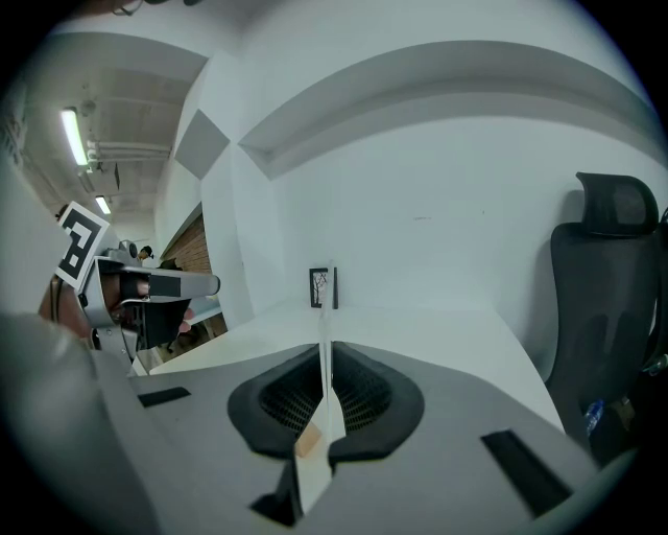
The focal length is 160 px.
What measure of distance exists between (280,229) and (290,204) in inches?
4.84

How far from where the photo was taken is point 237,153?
0.493m

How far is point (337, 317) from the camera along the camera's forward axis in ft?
1.664

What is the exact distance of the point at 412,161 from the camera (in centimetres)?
36.9

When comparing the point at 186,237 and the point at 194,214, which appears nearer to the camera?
the point at 194,214

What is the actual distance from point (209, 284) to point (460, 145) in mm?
614

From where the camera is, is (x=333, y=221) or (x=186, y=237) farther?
(x=186, y=237)

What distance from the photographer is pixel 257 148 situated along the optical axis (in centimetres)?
55.9

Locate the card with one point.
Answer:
[331,304]

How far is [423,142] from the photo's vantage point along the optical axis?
33.8 cm

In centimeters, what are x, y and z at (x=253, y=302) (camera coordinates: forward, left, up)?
(56.8, 30.7, -13.5)

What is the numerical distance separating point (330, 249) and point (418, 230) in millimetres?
297

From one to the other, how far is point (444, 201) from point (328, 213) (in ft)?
1.196

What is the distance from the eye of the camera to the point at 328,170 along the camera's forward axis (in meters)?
0.499

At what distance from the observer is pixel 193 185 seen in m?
0.861

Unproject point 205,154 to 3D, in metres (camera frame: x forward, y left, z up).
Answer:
(0.514, 0.587, 0.524)

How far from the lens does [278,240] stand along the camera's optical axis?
67.9 cm

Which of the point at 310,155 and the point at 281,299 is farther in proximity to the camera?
the point at 281,299
